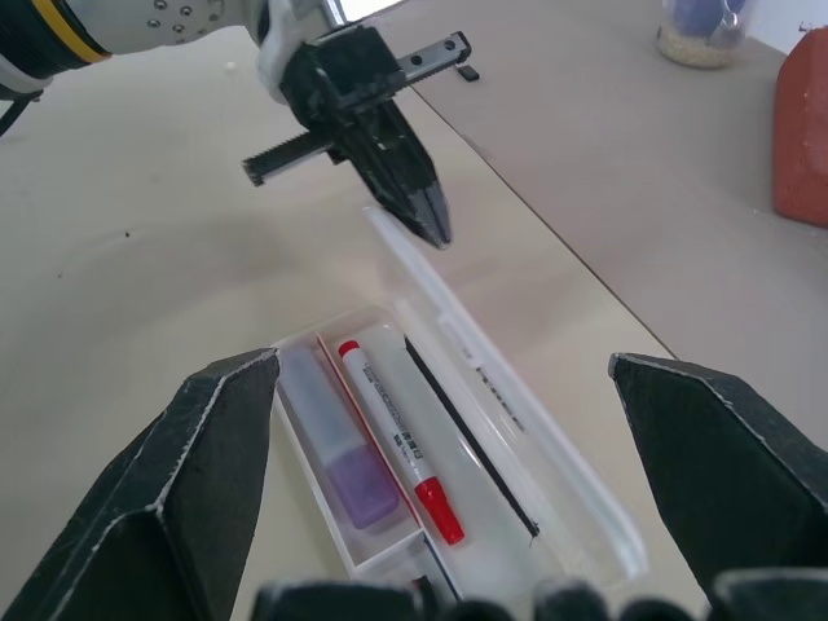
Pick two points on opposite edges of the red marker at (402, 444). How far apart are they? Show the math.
Real size ≈ 12.7 cm
Opposite edges: (344, 343), (459, 541)
Apparent size = sqrt((459 - 344)^2 + (541 - 343)^2) = 229 px
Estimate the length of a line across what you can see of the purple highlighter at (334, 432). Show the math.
Real size ≈ 2.5 cm
Opposite edges: (312, 446), (353, 422)
Apparent size = sqrt((353 - 312)^2 + (446 - 422)^2) = 48 px
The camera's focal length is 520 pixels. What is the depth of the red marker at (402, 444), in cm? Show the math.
Distance = focal length * real size / apparent size = 520 * 12.7 / 229 = 28.8 cm
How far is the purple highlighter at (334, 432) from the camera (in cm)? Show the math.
Distance = focal length * real size / apparent size = 520 * 2.5 / 48 = 27.1 cm
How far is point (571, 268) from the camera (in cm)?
36.2
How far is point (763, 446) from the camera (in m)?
0.064
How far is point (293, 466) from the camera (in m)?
0.268
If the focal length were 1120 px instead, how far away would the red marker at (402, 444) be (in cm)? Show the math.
Distance = focal length * real size / apparent size = 1120 * 12.7 / 229 = 62.1 cm
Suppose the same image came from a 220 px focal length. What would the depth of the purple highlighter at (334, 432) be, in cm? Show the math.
Distance = focal length * real size / apparent size = 220 * 2.5 / 48 = 11.5 cm
